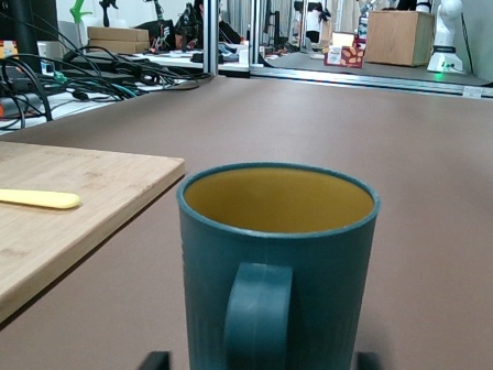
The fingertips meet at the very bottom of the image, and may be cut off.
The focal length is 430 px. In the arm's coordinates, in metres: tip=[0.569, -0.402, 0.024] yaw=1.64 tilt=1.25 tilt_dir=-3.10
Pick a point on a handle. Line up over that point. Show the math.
Handle: at (258, 357)
Going straight down, the gripper lands at: (263, 368)
Offset right in the image ~ 0.000 m
Offset up in the image ~ -0.031 m (measured parallel to the ground, though from here the point appears above the landing spot)
Image right, in the arm's axes = (cos(yaw), sin(yaw)) = (cos(1.64), sin(1.64)) = (-0.069, 0.998)
Image up, in the arm's axes = (-sin(yaw), cos(yaw)) = (-0.998, -0.069)
Move = offset right * image right + offset up * image up = 0.000 * (-0.069, 0.998) + (-0.031) * (-0.998, -0.069) = (0.031, 0.002) m
Target = tip + move = (0.569, -0.402) + (0.031, 0.002) = (0.600, -0.400) m
Length of the move = sqrt(0.031**2 + 0.002**2) = 0.031 m
Already lined up (within 0.02 m)? 0.031 >= 0.02, so no
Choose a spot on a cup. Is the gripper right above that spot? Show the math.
Cup: at (278, 269)
Going straight down, the gripper lands at: (263, 368)
Offset right in the image ~ 0.004 m
Offset up in the image ~ -0.008 m (measured parallel to the ground, though from here the point appears above the landing spot)
Image right, in the arm's axes = (cos(yaw), sin(yaw)) = (cos(1.64), sin(1.64)) = (-0.069, 0.998)
Image up, in the arm's axes = (-sin(yaw), cos(yaw)) = (-0.998, -0.069)
Move = offset right * image right + offset up * image up = 0.004 * (-0.069, 0.998) + (-0.008) * (-0.998, -0.069) = (0.008, 0.005) m
Target = tip + move = (0.569, -0.402) + (0.008, 0.005) = (0.577, -0.397) m
Length of the move = sqrt(0.008**2 + 0.005**2) = 0.009 m
Lined up (within 0.02 m)? 0.009 < 0.02, so yes
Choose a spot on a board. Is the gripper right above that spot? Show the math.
Board: at (1, 247)
Going straight down, the gripper lands at: (263, 368)
Offset right in the image ~ -0.172 m
Offset up in the image ~ 0.112 m
Image right, in the arm's axes = (cos(yaw), sin(yaw)) = (cos(1.64), sin(1.64)) = (-0.069, 0.998)
Image up, in the arm's axes = (-sin(yaw), cos(yaw)) = (-0.998, -0.069)
Move = offset right * image right + offset up * image up = -0.172 * (-0.069, 0.998) + 0.112 * (-0.998, -0.069) = (-0.100, -0.179) m
Target = tip + move = (0.569, -0.402) + (-0.100, -0.179) = (0.469, -0.581) m
Length of the move = sqrt((-0.100)**2 + (-0.179)**2) = 0.205 m
Lined up (within 0.02 m)? 0.205 >= 0.02, so no
